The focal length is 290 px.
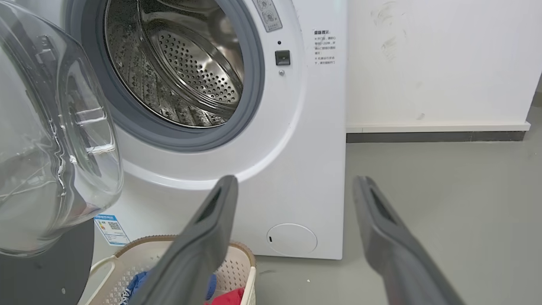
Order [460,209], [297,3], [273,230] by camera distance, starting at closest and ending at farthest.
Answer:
[297,3], [273,230], [460,209]

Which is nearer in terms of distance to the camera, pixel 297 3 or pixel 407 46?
pixel 297 3

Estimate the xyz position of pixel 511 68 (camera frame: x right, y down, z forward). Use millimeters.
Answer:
(776, -274, 895)

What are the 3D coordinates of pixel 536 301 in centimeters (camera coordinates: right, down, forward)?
(53.8, 30.1, 52.8)

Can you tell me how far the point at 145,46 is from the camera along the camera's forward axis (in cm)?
86.5

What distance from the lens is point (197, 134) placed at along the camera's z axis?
0.572 m

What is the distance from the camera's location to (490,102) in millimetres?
958

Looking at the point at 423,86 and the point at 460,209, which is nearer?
the point at 460,209

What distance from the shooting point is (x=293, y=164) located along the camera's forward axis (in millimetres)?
531

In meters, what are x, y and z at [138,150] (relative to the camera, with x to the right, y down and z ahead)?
(-0.267, -0.003, 0.607)

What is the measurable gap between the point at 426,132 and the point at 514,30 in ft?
1.306

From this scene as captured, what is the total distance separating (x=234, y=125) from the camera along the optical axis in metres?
0.530

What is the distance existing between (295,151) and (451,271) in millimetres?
461

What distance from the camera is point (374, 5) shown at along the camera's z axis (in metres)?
0.893

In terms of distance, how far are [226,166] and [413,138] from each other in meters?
0.793

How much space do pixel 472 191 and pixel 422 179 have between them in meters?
0.143

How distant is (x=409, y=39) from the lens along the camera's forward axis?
3.009ft

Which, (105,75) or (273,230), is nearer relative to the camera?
(105,75)

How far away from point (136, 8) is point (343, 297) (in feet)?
2.946

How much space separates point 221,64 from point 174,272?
0.852 meters

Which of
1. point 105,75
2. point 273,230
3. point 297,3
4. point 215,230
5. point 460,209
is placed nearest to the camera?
point 215,230

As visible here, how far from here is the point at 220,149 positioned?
56.7 cm

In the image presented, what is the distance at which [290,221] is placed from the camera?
61.0cm
